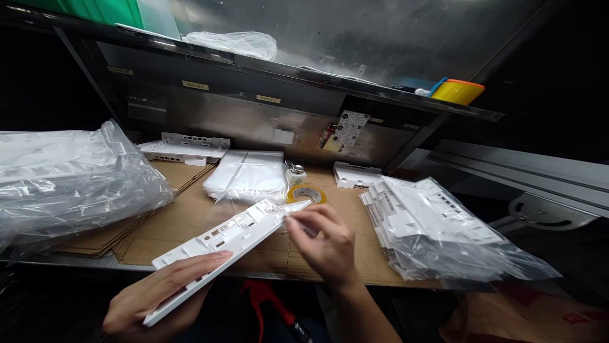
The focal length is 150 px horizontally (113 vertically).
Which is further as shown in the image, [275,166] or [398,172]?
[398,172]

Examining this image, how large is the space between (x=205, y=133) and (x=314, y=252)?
0.74 metres

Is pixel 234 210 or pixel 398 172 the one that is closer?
pixel 234 210

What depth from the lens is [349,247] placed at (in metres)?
0.17

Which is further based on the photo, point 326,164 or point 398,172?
point 398,172

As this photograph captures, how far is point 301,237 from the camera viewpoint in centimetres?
18.8

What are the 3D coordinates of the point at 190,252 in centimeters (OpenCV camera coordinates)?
(-18.8, 17.6, 25.0)

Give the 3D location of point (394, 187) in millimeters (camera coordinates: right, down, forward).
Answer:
(251, 52, 405)

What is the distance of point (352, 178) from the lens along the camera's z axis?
0.56 m

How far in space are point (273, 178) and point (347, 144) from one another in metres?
0.35

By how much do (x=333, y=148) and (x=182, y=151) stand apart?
1.752 ft

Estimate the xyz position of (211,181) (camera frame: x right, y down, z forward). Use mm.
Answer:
(-242, 31, 398)

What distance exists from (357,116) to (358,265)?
1.829 feet

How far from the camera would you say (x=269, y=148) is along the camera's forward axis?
605 millimetres

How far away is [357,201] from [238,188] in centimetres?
38.2

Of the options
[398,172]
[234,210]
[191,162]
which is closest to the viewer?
[234,210]

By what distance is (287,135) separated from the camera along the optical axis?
1.834 ft

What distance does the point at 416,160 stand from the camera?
2.595ft

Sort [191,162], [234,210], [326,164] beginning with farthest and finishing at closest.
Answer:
[326,164]
[191,162]
[234,210]

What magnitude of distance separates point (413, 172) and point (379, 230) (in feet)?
2.12

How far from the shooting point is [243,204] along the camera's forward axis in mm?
383

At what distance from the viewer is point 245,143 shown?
0.60m

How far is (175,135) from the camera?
1.794ft
